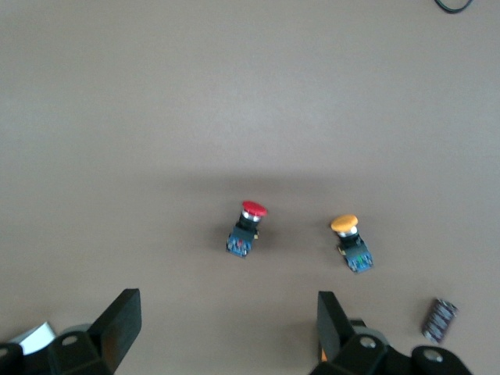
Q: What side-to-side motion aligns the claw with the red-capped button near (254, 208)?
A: right 1.7 centimeters
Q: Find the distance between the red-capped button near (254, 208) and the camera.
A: 44.1 centimeters
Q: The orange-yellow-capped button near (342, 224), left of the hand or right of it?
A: right
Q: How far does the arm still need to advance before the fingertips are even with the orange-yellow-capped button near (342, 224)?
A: 27.3 centimeters
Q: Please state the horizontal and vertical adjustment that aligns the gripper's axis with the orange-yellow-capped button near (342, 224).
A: right 14.5 centimeters / down 2.4 centimeters
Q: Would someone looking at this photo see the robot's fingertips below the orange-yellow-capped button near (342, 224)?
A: yes
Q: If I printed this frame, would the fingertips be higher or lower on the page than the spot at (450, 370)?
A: higher
